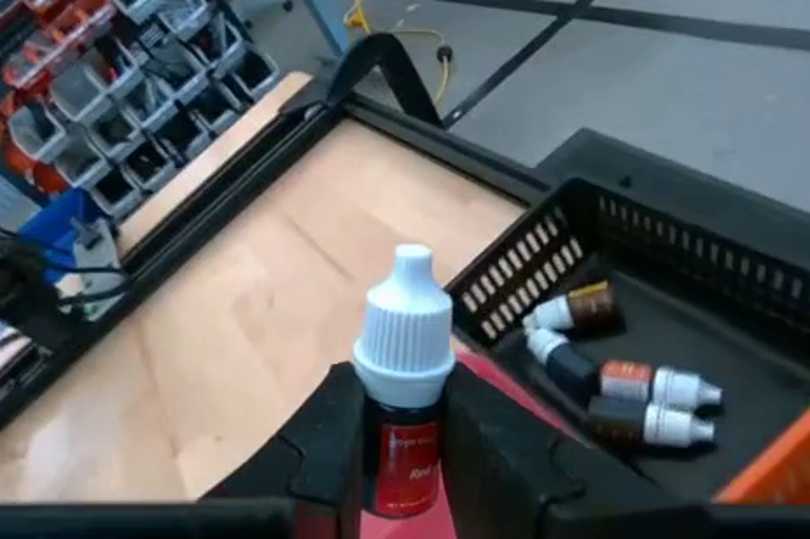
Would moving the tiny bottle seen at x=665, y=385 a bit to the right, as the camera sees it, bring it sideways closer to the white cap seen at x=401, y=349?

No

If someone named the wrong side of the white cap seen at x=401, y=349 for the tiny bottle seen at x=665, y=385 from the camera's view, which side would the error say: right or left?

Left

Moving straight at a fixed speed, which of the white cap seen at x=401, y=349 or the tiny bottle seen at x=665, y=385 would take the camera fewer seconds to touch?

The white cap

